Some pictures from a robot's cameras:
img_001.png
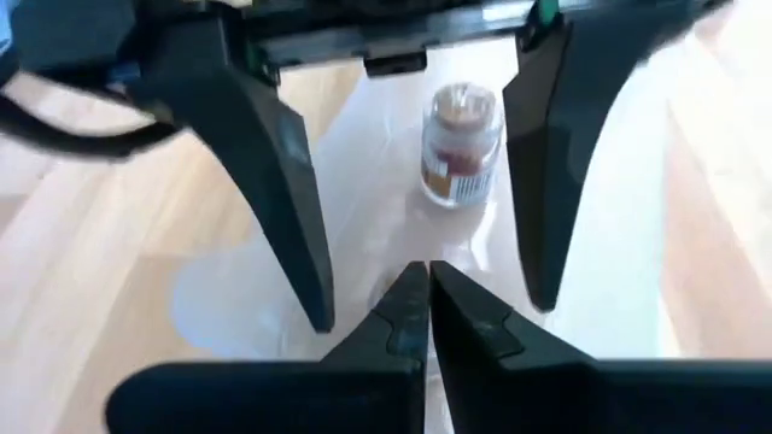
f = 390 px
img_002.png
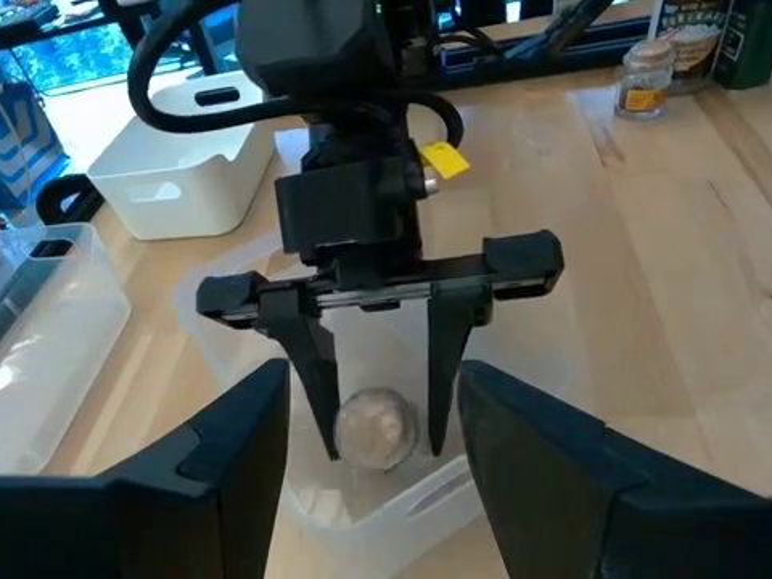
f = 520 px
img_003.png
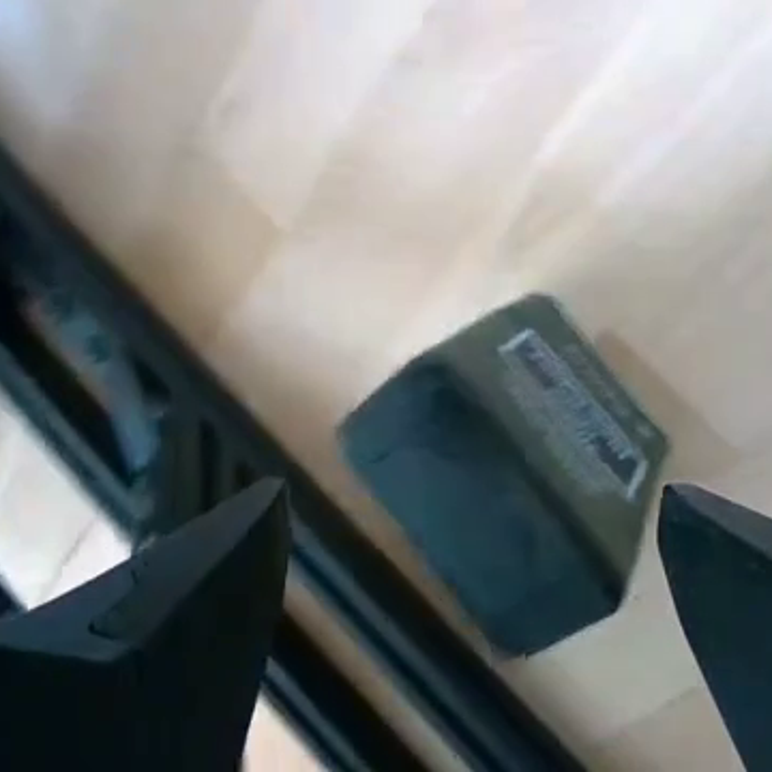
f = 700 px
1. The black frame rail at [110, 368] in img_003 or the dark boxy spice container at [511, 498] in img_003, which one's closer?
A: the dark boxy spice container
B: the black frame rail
A: the dark boxy spice container
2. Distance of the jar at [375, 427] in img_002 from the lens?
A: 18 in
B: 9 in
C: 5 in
B: 9 in
